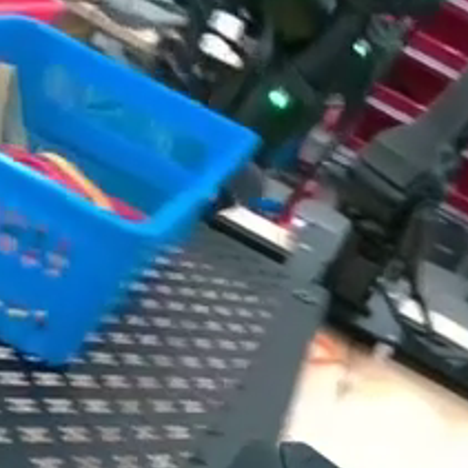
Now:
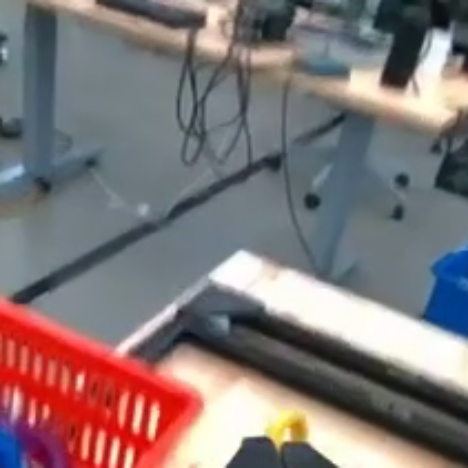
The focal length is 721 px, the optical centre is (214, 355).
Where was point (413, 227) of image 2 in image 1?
hidden
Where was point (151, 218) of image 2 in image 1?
out of view
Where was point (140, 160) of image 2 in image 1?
out of view
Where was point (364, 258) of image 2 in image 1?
hidden
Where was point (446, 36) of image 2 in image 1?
[235, 20]
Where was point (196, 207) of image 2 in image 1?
out of view
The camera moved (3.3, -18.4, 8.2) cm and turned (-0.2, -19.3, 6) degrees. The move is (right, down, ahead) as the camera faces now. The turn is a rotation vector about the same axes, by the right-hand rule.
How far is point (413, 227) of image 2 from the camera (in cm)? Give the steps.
In image 1: hidden, so can't triangulate
Depth by eye ≈ 282.7 cm
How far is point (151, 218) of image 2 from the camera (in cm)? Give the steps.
In image 1: out of view, so can't triangulate
Depth by eye ≈ 264.4 cm
